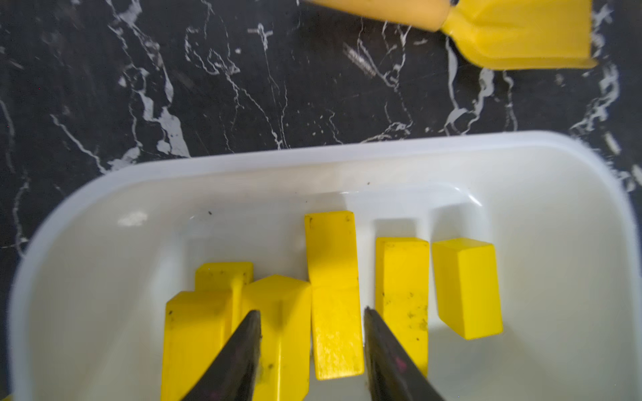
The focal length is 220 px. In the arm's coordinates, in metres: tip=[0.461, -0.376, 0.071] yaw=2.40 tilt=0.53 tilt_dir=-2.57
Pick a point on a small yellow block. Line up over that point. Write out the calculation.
Small yellow block: at (464, 263)
Where the gripper would land: (306, 294)
Gap right in the picture ≈ 0.090 m
Gap up in the picture ≈ 0.014 m
Picture right, in the arm's axes = (cos(yaw), sin(yaw)) = (cos(2.40), sin(2.40)) = (-0.737, 0.675)
Picture up, in the arm's axes = (-sin(yaw), cos(yaw)) = (-0.675, -0.737)
Move = gap right * picture right + gap up * picture up = 0.090 * (-0.737, 0.675) + 0.014 * (-0.675, -0.737) = (-0.076, 0.050) m
New position = tip + move = (0.461, -0.376) + (-0.076, 0.050) = (0.385, -0.326) m
Length of the move = sqrt((-0.076)^2 + 0.050^2) = 0.091 m
Lined up to begin with (within 0.02 m)? 0.091 >= 0.02, so no
